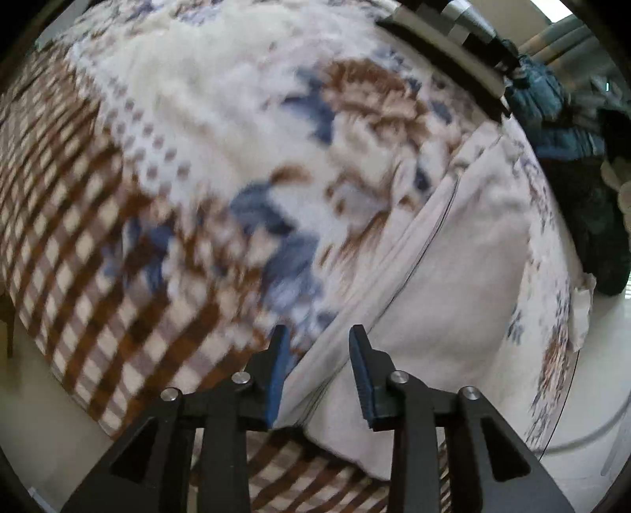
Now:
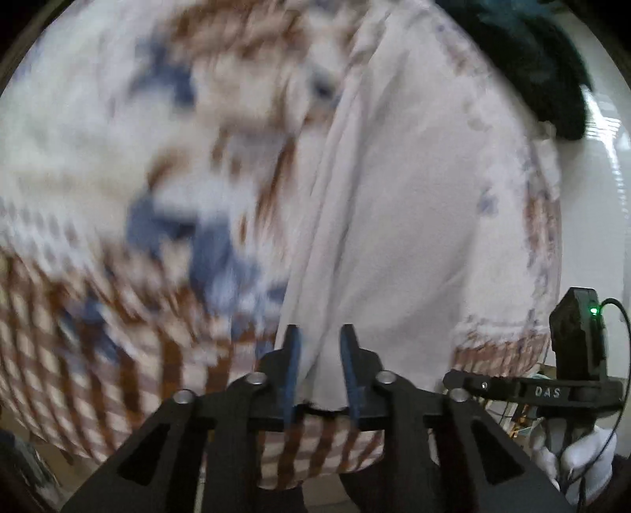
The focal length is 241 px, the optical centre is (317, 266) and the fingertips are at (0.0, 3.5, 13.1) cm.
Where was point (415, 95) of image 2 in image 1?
[488, 212]
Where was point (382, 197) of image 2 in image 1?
[436, 282]
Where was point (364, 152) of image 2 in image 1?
[434, 239]
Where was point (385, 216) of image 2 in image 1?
[432, 298]
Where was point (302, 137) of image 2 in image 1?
[396, 210]
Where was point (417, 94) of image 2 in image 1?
[489, 212]
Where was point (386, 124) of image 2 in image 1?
[458, 226]
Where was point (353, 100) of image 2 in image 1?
[441, 198]
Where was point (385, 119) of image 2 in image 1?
[459, 221]
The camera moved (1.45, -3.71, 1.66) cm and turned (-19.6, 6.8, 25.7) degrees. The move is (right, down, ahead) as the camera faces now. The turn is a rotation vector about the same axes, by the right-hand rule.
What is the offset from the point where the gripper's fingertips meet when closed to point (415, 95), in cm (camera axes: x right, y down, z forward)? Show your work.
Same point in image 1: (488, 212)
Lens distortion: too large to triangulate
Depth by eye ~ 17.1 cm
Right of the camera ~ 9.3 cm
Down from the camera ~ -16.1 cm
From the fingertips = (right, down, depth) - fingertips = (9.3, -16.1, 17.1) - (0.0, 3.5, 13.1) = (9.3, -19.6, 4.0) cm
Between the fingers? no
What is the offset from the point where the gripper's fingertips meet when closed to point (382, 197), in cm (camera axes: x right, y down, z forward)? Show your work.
Same point in image 1: (436, 282)
Lens distortion: small
Corrected for the turn = (436, 282) rotated by (19.6, -6.8, -25.7) degrees = (387, 152)
Shift in y = 152 - 197 = -45 px
Pixels from centre = 152 - 266 = -114 px
Depth = (focal length * move down - pixels from centre * move ahead) / shift = (241 * (-3.71) - (-114) * 1.66) / (-45) = (-894.11 - (-189.24)) / (-45) = -704.87 / (-45) = 15.7 cm
Right of the camera ~ 4.5 cm
Down from the camera ~ -4.7 cm
From the fingertips = (right, down, depth) - fingertips = (4.5, -4.7, 15.7) - (0.0, 3.5, 13.1) = (4.5, -8.2, 2.6) cm
Between the fingers? no
